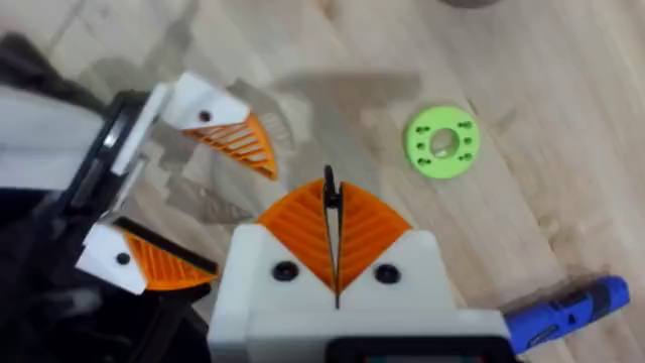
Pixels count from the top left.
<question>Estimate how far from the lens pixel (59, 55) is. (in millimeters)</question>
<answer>412 millimeters</answer>
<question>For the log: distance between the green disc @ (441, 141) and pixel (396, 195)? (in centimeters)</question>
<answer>8.7 centimeters</answer>
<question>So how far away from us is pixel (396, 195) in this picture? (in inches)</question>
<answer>18.6 inches</answer>
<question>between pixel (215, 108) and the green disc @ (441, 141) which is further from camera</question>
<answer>the green disc @ (441, 141)</answer>
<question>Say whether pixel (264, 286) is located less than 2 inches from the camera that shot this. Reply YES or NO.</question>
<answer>NO</answer>
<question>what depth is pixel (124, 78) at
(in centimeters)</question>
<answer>42.1 centimeters</answer>
